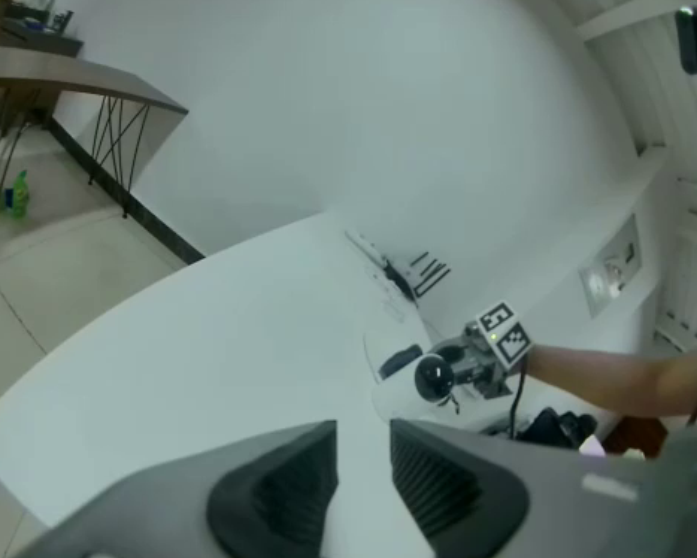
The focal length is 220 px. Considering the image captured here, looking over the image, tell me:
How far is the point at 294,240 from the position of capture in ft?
1.770

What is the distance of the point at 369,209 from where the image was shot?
1.111 m

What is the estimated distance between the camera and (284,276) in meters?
0.384

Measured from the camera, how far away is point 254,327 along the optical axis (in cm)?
25.0

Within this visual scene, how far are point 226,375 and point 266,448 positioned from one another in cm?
14.1

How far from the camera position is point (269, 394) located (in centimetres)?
19.7

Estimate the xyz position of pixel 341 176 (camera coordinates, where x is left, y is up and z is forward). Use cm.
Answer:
(3.6, 49.4, 105.5)

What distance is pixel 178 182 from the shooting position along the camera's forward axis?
103.5cm

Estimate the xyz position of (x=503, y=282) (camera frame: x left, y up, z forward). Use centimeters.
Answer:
(-92.4, 0.1, 118.6)

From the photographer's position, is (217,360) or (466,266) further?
(466,266)

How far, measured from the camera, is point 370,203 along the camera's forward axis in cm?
110.1

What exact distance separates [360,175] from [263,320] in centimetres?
96.9

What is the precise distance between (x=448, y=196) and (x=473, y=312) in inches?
27.57

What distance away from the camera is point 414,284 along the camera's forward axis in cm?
94.9

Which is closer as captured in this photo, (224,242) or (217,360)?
(217,360)

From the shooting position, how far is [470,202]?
1.064 meters

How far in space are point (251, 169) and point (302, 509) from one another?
4.111ft

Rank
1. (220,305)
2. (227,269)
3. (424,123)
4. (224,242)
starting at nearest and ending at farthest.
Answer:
(220,305) < (227,269) < (424,123) < (224,242)

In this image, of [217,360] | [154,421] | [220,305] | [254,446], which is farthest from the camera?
[220,305]

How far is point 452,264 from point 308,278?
992 millimetres

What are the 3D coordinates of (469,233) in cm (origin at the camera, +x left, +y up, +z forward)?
(-64.1, 25.7, 112.0)

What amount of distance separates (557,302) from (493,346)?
1189mm
